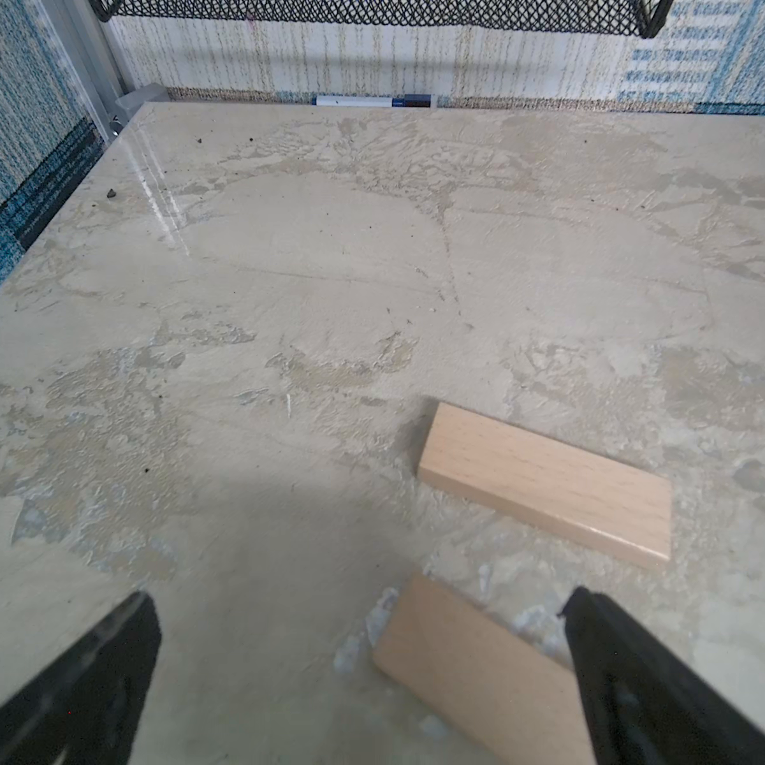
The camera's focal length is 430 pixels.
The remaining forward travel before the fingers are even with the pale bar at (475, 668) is 0.7 inches.
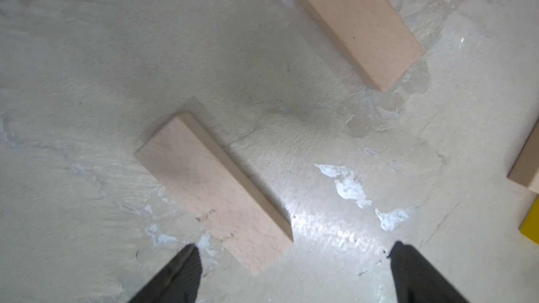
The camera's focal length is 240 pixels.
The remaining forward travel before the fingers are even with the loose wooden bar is 1.3 inches.
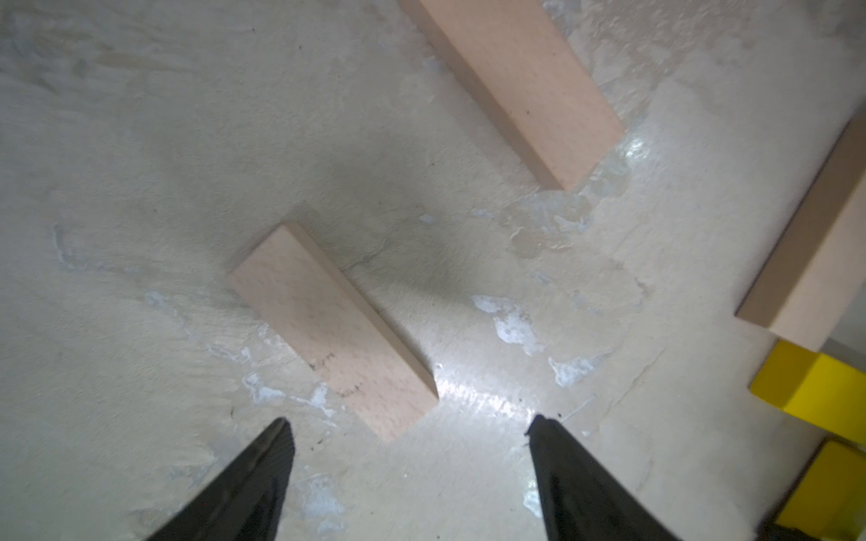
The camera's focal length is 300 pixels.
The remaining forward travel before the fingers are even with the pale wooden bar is 1.2 inches.
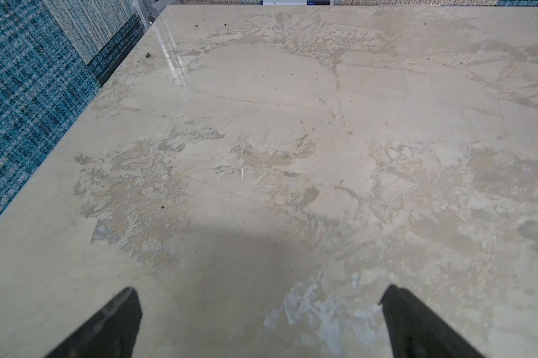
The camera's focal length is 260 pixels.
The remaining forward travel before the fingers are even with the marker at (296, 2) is 14.1 inches.
